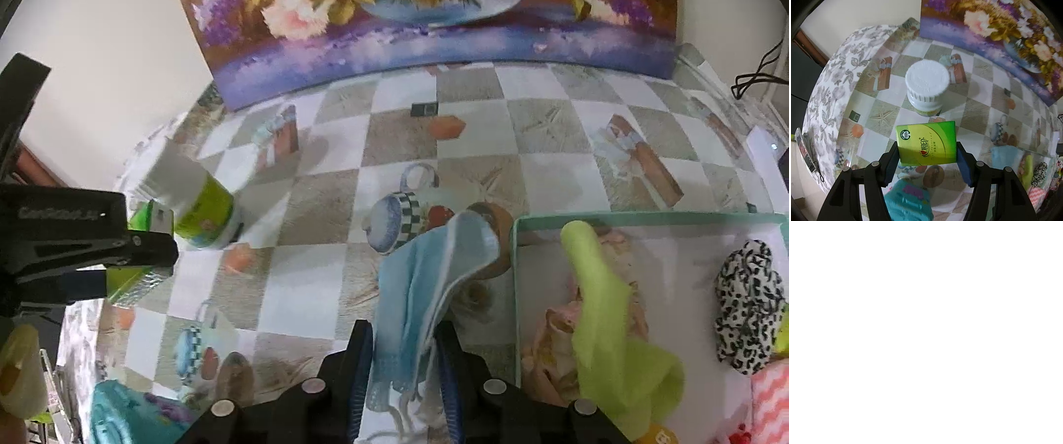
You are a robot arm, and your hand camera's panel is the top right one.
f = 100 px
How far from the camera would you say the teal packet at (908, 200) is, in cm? It's about 10.5 cm away.
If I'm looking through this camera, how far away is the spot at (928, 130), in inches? Its depth is about 4.1 in.
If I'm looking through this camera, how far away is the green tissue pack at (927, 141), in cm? Maybe 10.1 cm.
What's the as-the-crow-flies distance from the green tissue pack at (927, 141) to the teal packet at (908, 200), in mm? I get 91 mm.
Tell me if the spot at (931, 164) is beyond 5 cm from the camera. Yes
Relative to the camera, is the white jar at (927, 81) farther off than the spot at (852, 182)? Yes
